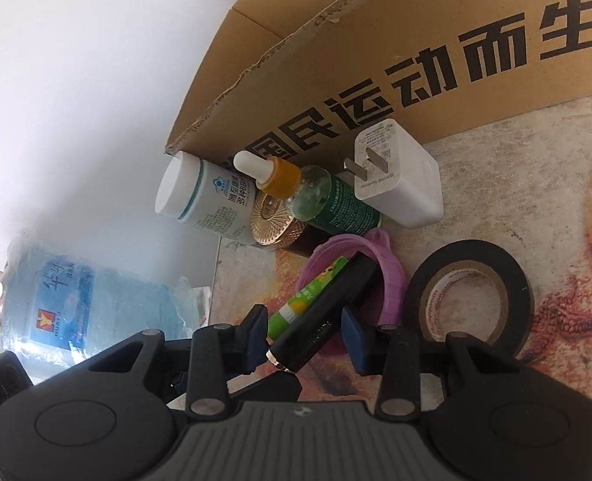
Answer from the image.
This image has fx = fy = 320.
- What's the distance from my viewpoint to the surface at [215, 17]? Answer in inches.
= 41.4
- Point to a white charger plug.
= [398, 180]
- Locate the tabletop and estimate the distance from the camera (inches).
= [558, 167], 4.7 inches
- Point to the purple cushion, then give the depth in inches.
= not in frame
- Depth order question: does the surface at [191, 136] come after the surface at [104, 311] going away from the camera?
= no
